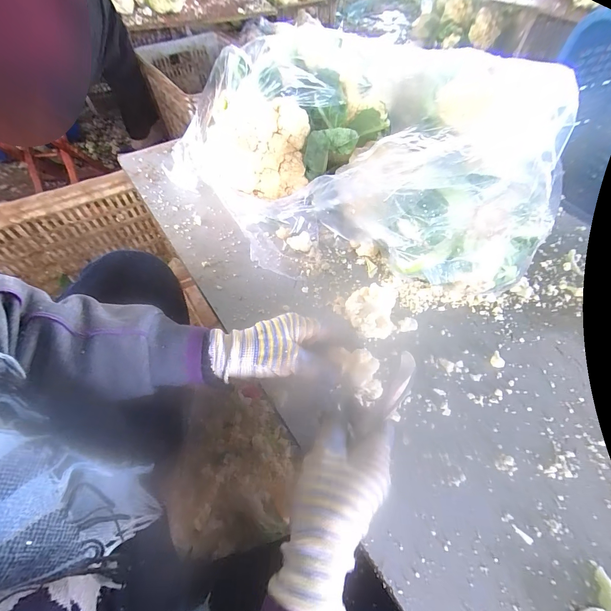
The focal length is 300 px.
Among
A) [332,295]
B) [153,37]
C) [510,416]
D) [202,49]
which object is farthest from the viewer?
[153,37]

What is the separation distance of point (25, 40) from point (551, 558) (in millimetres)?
1598

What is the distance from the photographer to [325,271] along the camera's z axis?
442 mm

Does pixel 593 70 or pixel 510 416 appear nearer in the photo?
pixel 510 416

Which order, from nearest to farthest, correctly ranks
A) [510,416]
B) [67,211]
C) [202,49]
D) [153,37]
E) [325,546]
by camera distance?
[325,546] < [510,416] < [67,211] < [202,49] < [153,37]

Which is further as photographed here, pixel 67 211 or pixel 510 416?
pixel 67 211

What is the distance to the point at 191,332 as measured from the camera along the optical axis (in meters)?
0.285

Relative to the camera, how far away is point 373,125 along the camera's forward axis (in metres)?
0.471

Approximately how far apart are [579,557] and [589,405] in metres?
0.152

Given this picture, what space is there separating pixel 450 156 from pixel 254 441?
0.527 m

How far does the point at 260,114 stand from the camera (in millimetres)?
423

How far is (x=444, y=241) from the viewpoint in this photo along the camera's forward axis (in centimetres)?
34.5

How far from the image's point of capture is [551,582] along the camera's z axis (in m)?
0.247

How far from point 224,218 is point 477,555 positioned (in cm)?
53.1

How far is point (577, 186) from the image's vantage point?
0.837 metres

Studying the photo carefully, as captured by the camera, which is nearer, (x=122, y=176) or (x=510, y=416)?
(x=510, y=416)

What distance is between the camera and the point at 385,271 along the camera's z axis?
0.439 meters

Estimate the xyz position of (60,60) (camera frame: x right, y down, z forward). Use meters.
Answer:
(-0.763, -0.763, 0.927)

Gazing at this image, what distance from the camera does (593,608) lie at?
23.6 cm

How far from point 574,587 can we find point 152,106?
155.8 centimetres

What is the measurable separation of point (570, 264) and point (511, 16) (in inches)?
70.65

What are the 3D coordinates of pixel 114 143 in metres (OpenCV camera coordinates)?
(-0.791, -0.670, 1.235)

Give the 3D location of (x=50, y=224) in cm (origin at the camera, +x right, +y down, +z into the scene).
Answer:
(-54.9, -17.4, 64.3)
